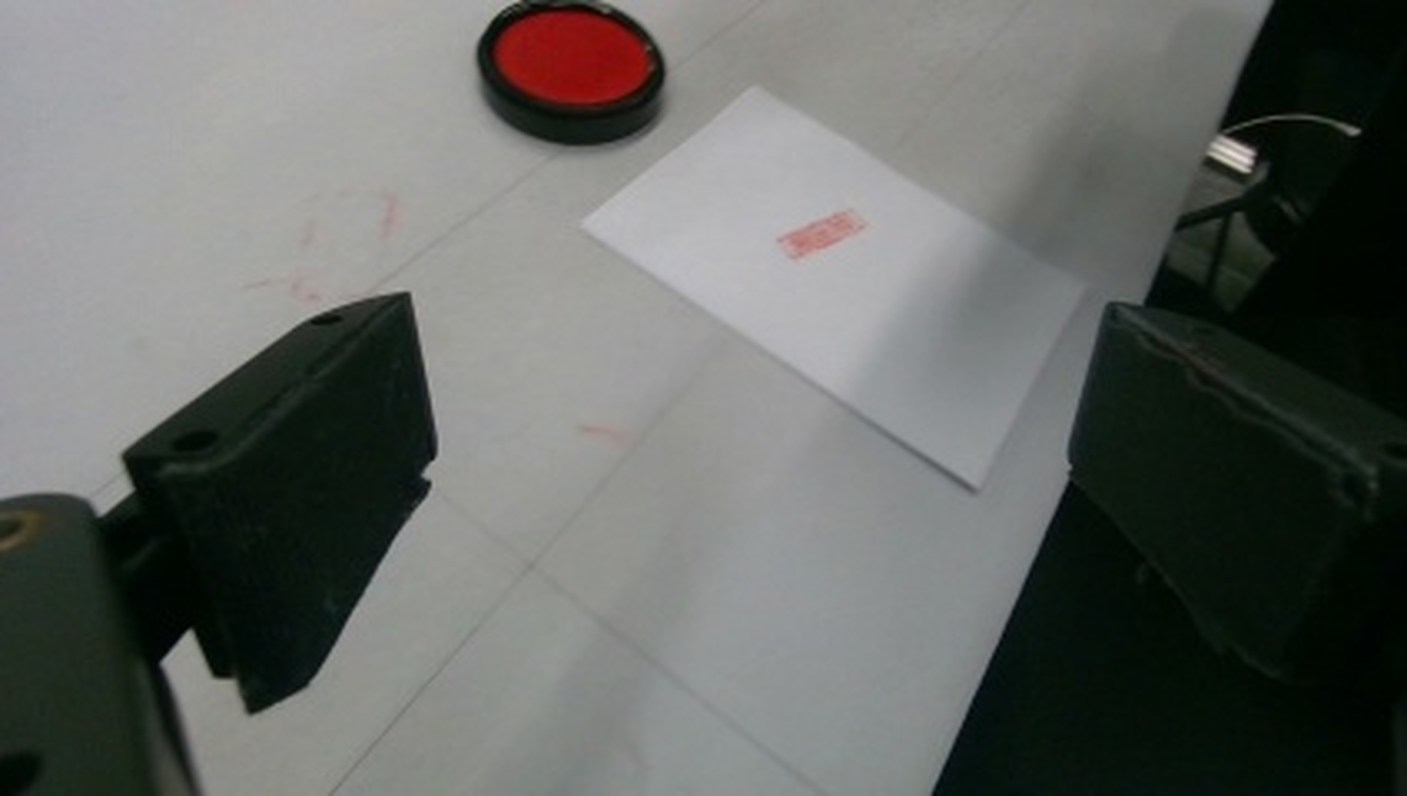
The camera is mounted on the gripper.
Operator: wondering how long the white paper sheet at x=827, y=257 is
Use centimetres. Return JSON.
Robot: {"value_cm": 14.8}
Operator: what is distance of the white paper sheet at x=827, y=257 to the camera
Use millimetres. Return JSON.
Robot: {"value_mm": 248}
